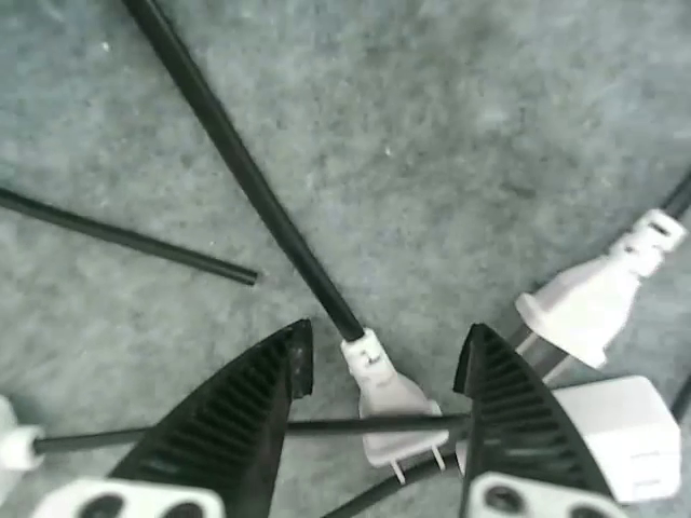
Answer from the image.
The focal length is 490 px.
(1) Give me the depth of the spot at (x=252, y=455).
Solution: 3 in
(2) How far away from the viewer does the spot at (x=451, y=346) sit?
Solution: 5 in
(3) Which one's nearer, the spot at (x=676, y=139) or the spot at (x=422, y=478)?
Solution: the spot at (x=676, y=139)
